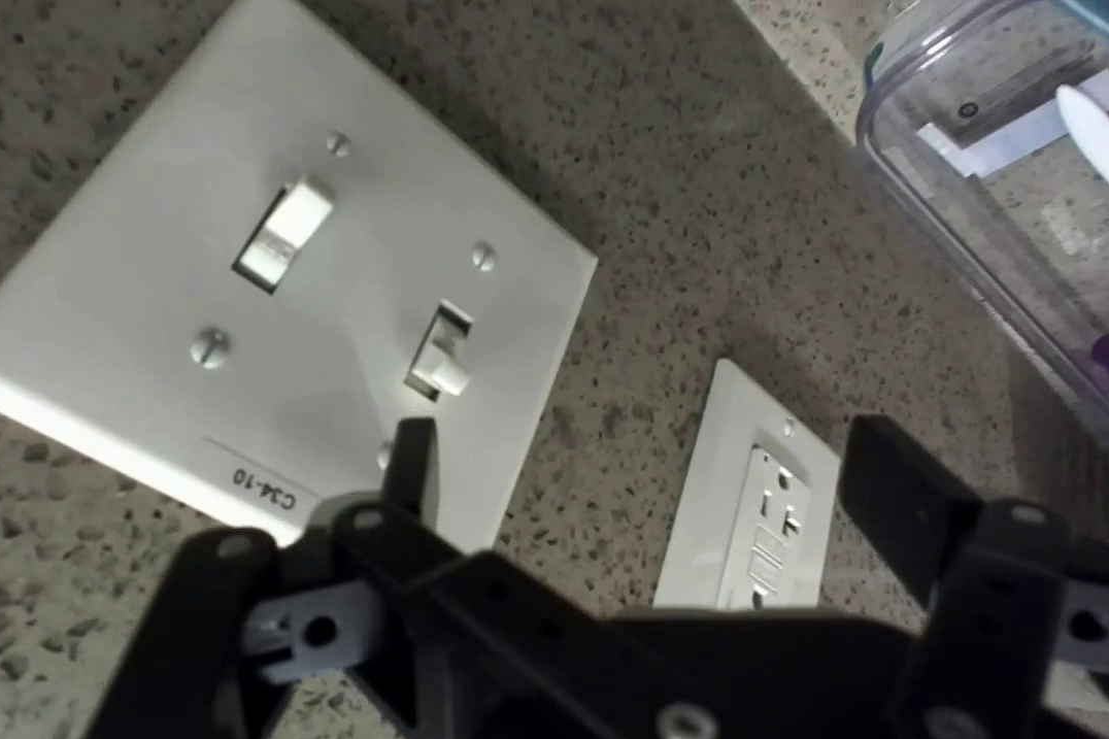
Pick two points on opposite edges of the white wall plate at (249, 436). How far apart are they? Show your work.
Real span ~ 11.6 cm
Opposite edges: (94, 172), (503, 509)
Apparent span = sqrt((503 - 94)**2 + (509 - 172)**2) = 530 px
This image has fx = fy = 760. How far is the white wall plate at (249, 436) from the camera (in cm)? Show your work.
Distance = focal length * real span / apparent span = 760 * 11.6 / 530 = 16.6 cm
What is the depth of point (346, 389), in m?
0.168
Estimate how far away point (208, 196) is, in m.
0.158
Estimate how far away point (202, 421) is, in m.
0.148
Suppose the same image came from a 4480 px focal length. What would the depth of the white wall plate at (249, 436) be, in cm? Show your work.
Distance = focal length * real span / apparent span = 4480 * 11.6 / 530 = 98.1 cm
